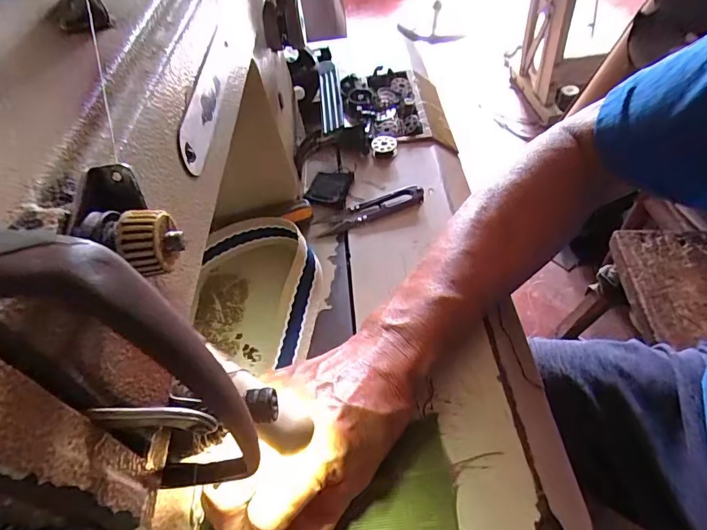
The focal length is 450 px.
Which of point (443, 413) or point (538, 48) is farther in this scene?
point (538, 48)

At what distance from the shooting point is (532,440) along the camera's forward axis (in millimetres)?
287

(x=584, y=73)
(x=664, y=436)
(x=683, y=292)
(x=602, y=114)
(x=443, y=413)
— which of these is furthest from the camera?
(x=584, y=73)

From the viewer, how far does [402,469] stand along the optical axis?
0.829 ft

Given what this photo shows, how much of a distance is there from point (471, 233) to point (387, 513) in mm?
178

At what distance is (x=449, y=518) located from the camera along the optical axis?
9.37 inches

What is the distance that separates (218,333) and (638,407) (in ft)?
1.263

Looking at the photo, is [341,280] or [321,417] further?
[341,280]

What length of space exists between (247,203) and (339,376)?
0.210 meters

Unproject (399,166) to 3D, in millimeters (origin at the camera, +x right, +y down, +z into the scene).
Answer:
(45, -96, 438)

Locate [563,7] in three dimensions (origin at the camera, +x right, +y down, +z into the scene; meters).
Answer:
(0.747, -0.915, 1.573)

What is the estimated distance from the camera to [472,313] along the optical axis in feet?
0.951

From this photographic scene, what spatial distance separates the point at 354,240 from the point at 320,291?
0.196 feet

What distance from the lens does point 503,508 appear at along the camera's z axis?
0.790 ft

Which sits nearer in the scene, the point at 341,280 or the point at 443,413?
the point at 443,413

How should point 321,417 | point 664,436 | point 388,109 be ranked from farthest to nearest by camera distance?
point 388,109
point 664,436
point 321,417

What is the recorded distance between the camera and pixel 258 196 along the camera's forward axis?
0.388 m

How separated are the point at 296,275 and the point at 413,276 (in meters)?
0.094

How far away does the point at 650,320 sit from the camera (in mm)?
646

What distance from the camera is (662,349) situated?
46.8cm

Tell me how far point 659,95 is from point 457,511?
11.23 inches

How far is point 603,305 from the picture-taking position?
835 mm

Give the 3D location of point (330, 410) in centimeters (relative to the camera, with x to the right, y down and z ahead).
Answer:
(-1.1, 6.9, 21.3)
